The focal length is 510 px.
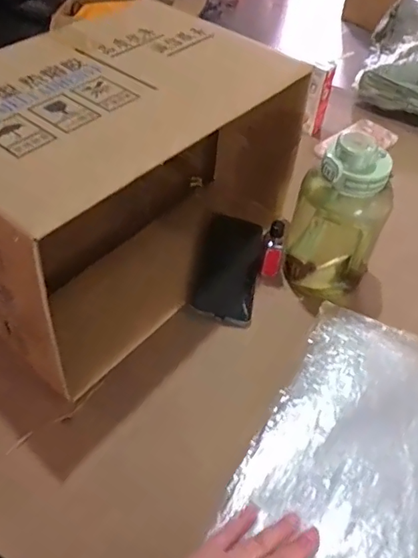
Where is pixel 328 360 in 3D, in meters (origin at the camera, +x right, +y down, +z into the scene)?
(0.139, 0.091, 0.598)

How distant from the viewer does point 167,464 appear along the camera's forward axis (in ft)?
1.81

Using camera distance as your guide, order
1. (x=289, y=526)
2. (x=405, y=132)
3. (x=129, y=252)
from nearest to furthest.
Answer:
1. (x=289, y=526)
2. (x=129, y=252)
3. (x=405, y=132)

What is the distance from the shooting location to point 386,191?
1.941ft

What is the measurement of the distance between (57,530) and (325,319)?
1.219ft

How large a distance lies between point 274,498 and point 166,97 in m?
0.43

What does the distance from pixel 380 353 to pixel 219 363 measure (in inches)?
7.42

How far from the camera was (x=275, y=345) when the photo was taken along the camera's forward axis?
0.63 meters

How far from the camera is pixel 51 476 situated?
0.53 metres

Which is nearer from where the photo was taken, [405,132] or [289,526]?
[289,526]

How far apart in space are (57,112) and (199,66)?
178 millimetres

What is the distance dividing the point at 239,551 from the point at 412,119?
873 mm

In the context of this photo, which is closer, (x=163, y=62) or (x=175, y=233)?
(x=163, y=62)

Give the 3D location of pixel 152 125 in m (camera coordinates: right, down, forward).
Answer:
(-0.065, -0.180, 0.575)

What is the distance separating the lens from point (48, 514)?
516 mm

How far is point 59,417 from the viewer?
551 mm

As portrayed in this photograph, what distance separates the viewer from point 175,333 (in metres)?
0.62

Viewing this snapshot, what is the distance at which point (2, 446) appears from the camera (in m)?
0.53

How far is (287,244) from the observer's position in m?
0.68

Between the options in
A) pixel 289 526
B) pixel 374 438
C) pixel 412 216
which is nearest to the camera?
pixel 289 526

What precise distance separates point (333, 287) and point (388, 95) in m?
0.51

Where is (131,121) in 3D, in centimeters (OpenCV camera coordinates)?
(-8.5, -17.4, 54.1)

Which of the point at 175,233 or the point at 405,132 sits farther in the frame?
the point at 405,132
